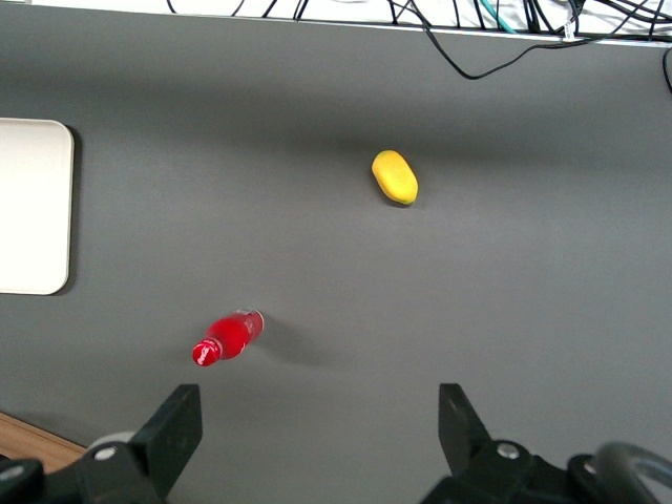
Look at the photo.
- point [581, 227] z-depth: 629 millimetres
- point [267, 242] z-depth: 640 millimetres
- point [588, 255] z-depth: 630 millimetres
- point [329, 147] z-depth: 633 millimetres
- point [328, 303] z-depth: 641 millimetres
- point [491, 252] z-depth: 632 millimetres
